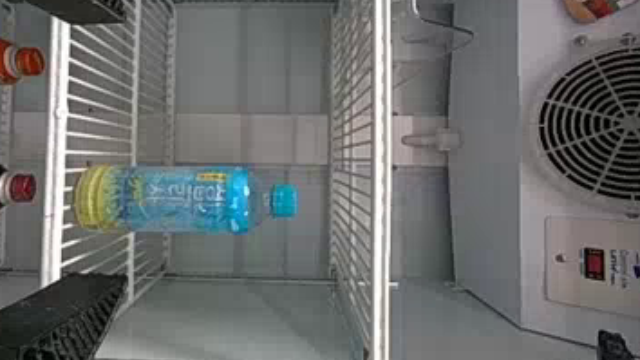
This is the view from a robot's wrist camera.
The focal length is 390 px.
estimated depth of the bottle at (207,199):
14.1 in.
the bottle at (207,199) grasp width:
2.4 in.
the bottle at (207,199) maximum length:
8.2 in.
